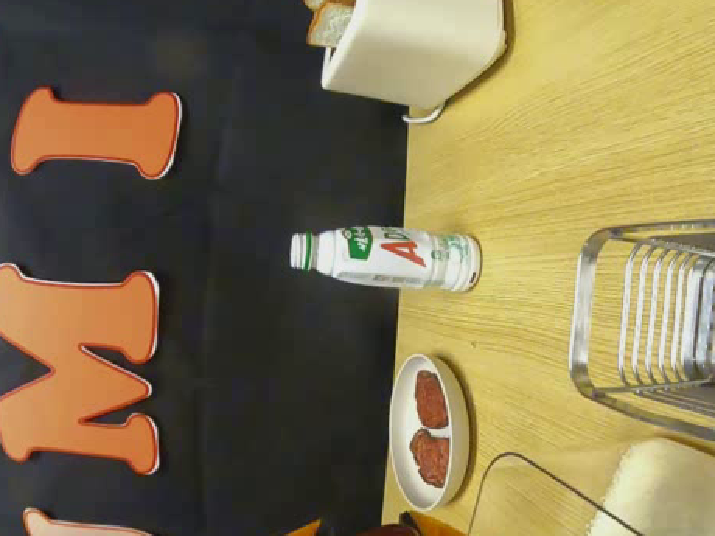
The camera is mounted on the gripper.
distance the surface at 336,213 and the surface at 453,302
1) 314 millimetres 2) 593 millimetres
1
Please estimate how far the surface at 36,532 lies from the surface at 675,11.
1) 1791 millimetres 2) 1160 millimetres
2
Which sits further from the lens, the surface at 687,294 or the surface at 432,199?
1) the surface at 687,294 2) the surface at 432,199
2
